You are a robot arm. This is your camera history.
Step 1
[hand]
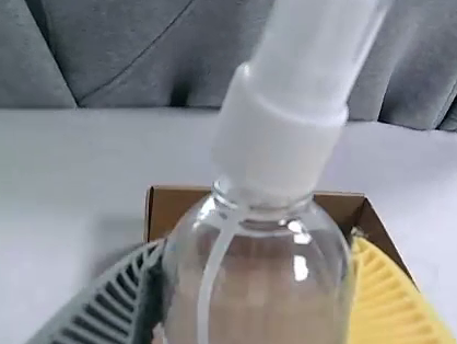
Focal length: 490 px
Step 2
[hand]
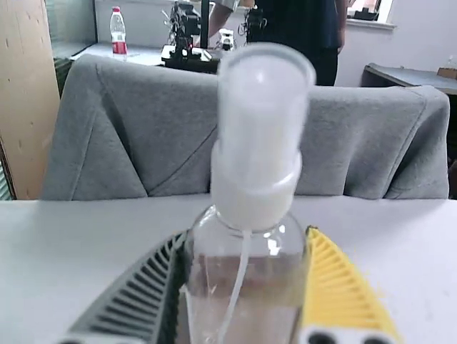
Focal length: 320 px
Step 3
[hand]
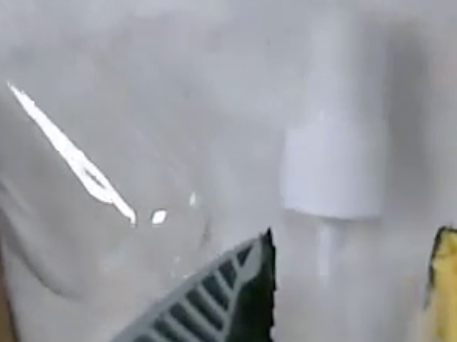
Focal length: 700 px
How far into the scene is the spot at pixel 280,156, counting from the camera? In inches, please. about 7 in
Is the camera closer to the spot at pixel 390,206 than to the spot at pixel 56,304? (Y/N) Y
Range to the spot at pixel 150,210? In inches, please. about 7 in
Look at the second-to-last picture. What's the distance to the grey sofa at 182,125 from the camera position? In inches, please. about 17 in
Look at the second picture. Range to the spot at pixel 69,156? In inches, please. about 17 in
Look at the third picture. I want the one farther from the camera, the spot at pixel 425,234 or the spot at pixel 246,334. the spot at pixel 425,234
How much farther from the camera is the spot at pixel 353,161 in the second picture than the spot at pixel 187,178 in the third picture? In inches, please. 12 in
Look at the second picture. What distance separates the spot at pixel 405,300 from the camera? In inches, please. about 13 in
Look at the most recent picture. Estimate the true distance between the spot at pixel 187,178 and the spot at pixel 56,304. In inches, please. about 2 in
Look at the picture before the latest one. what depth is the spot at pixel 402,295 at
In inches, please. about 13 in
